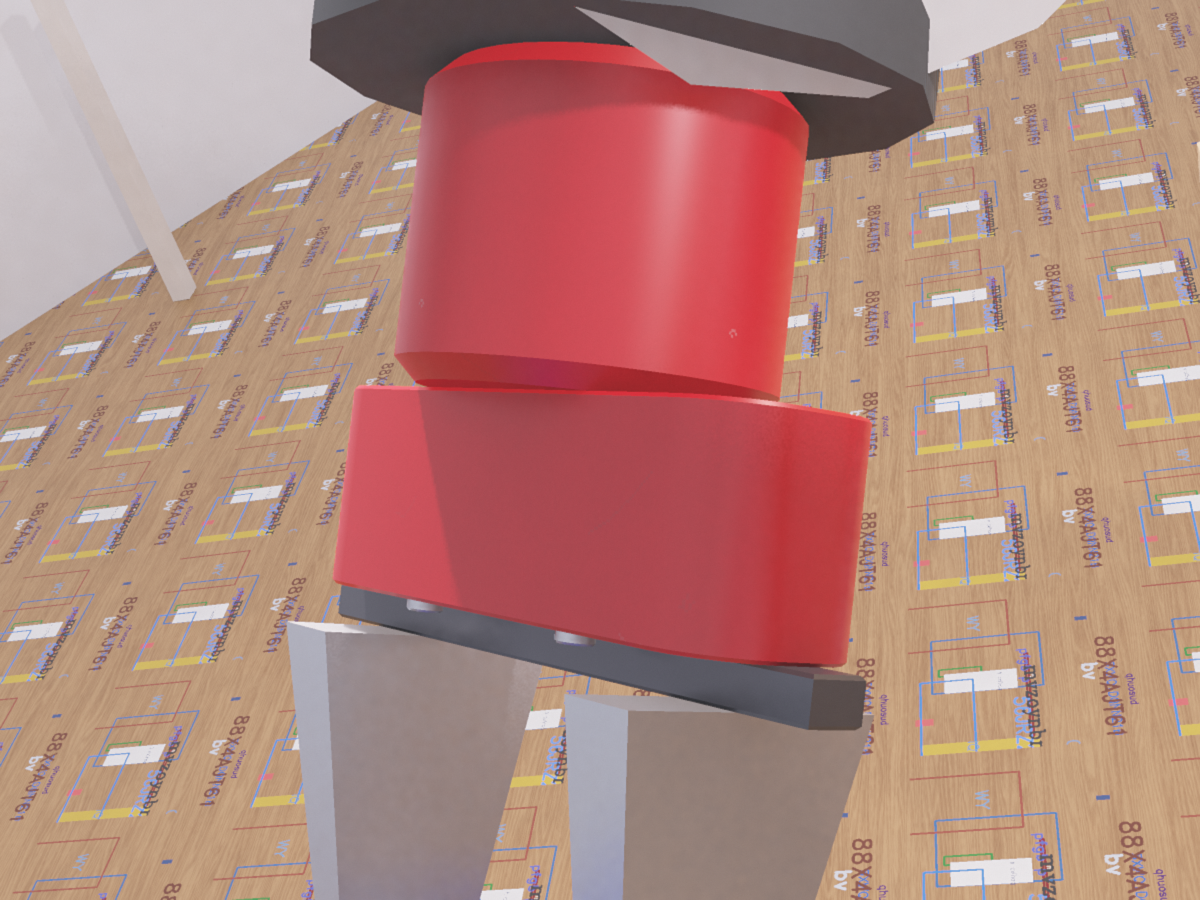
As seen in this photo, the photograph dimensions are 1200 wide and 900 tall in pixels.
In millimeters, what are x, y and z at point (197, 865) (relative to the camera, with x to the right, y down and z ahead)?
(-482, 498, 2038)

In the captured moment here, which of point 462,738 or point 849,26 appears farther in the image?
point 462,738

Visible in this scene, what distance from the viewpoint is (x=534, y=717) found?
2091 millimetres

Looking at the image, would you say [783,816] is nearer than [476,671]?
Yes

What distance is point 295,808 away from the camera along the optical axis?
2.073 meters

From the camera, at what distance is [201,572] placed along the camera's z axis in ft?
8.297

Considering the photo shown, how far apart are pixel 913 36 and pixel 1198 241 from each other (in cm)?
250.4

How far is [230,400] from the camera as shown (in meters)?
2.921

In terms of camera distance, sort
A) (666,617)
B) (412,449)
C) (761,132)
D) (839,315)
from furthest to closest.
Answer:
(839,315) > (412,449) > (761,132) > (666,617)

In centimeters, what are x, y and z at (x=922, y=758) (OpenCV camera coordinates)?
(35.6, 34.0, 187.7)

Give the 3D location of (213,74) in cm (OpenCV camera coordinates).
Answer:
(-80.3, -78.0, 353.4)

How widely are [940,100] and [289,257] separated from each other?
127.2cm

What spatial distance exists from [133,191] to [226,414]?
539 millimetres

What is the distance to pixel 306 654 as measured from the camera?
0.783 feet

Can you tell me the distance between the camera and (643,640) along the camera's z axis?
0.619ft

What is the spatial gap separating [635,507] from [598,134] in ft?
0.146

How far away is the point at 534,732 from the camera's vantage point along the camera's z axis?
6.791 feet

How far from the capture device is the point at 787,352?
8.502ft

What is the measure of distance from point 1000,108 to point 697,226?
9.784 ft

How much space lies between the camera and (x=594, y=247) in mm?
200

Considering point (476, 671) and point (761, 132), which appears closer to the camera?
point (761, 132)

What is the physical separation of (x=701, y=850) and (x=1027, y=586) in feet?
6.332

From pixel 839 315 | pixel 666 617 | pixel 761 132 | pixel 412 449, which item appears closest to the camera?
pixel 666 617
